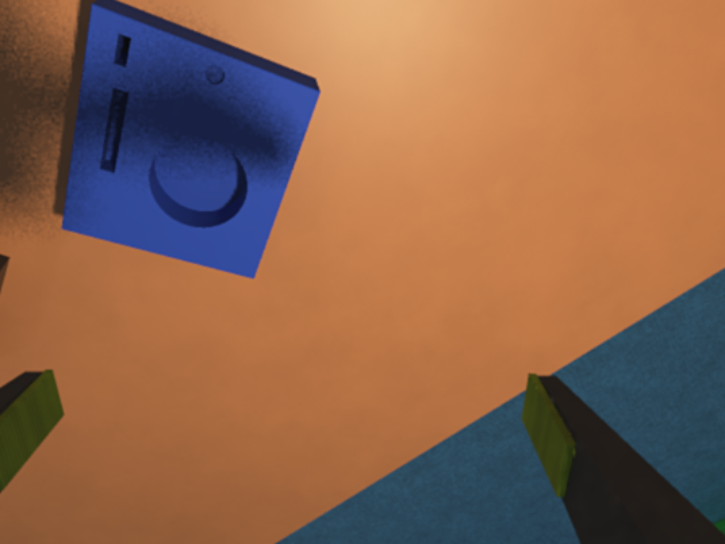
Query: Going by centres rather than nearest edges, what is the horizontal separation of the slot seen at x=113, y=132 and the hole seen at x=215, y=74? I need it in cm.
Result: 5.6
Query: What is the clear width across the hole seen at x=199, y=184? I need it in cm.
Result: 4.9
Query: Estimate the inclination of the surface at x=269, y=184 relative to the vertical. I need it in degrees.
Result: 90
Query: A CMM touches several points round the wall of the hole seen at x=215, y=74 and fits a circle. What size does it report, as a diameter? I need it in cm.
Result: 0.9
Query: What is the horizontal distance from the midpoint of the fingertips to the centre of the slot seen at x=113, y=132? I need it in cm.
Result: 7.3
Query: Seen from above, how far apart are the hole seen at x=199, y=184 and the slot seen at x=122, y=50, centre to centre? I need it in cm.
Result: 6.7
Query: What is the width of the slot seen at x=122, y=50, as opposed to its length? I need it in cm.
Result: 0.5
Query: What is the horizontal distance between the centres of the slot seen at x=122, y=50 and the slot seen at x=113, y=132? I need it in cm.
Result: 3.7
